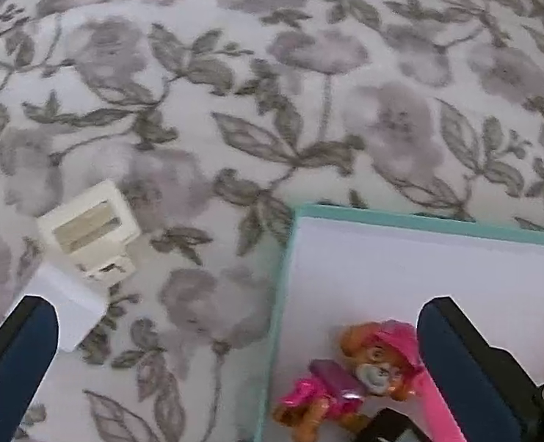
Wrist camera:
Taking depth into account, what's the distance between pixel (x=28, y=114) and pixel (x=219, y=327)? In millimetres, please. ~196 millimeters
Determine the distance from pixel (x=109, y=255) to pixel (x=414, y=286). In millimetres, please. ~172 millimeters
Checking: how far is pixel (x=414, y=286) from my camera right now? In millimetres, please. ~252 millimeters
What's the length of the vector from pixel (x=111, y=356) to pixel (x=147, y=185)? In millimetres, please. ~101 millimeters
